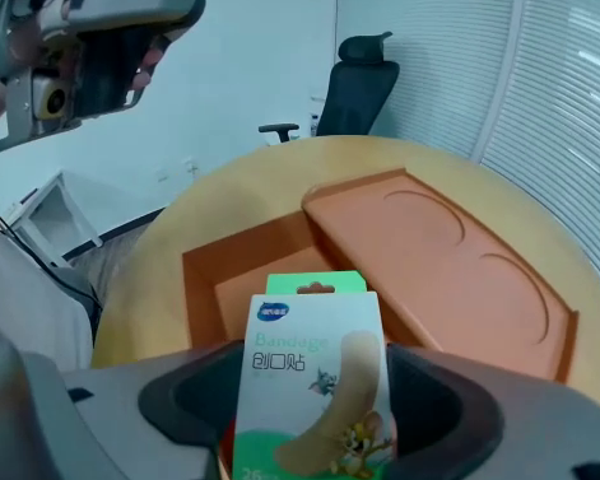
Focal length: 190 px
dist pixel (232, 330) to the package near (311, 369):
4.7 in
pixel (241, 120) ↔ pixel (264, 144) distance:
11.5 in
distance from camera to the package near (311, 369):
2.8 in
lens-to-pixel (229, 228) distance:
10.6 in
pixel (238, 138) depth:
59.9 in
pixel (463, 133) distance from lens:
23.3 in
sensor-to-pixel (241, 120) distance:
56.3 in
